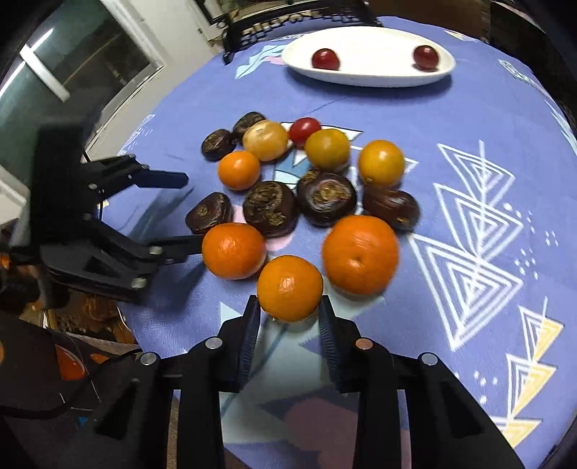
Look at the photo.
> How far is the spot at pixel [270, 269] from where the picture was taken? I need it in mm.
~114 mm
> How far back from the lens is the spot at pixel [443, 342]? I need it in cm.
~10.4 cm
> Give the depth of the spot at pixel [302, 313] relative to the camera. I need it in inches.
~4.3 in
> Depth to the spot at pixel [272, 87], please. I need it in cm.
~25.9 cm
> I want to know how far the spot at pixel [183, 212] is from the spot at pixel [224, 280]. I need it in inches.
~3.8 in
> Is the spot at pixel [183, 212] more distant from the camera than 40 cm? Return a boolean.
False
